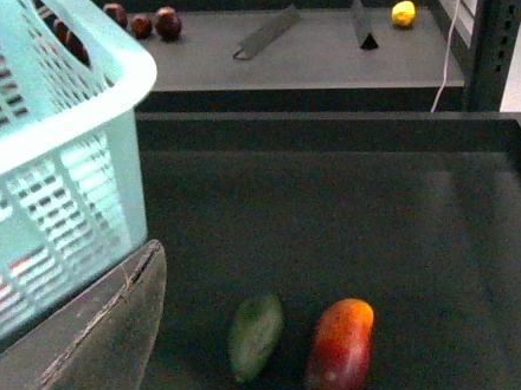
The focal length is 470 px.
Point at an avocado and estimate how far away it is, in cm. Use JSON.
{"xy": [255, 336], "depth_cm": 49.2}
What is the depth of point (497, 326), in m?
0.542
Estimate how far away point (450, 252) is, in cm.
64.5
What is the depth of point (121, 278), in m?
0.083
